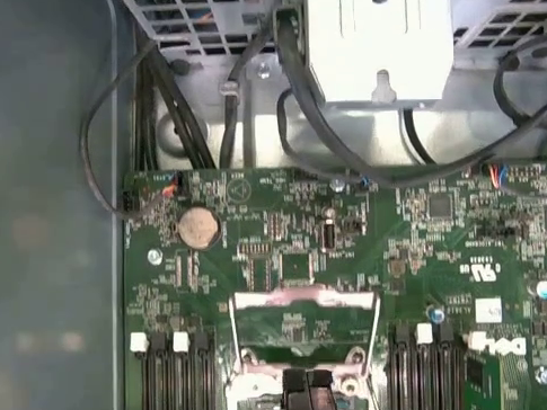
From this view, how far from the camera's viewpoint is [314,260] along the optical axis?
0.743ft

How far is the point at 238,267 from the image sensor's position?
22.8 cm

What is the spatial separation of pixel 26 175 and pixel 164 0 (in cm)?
9.0

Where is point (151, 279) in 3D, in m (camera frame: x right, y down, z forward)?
(-0.062, 0.039, 0.229)

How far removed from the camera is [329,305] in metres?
0.225

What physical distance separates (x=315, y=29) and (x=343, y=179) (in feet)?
0.298

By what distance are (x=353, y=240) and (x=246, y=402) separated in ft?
0.316

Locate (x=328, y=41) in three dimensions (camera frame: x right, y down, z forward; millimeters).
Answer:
(19, -55, 151)

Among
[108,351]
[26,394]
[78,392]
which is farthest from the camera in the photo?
[108,351]

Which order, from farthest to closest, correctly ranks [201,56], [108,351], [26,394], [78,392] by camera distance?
[201,56] → [108,351] → [78,392] → [26,394]

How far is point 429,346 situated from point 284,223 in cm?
9.3

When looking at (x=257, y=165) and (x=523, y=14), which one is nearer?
(x=523, y=14)

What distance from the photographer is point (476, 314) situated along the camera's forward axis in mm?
221

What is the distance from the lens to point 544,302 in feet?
0.710

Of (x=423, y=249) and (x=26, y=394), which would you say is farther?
(x=423, y=249)

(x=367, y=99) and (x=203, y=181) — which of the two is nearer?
(x=367, y=99)

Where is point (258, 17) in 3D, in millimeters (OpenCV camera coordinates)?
(-6, -84, 202)

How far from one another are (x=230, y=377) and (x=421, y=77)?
0.163 m

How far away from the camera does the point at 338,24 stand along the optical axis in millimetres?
151

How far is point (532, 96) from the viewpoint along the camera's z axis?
0.242 meters

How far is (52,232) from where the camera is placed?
0.553 feet

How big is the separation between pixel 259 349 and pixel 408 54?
0.153 meters

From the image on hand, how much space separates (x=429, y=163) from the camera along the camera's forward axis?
22.7cm
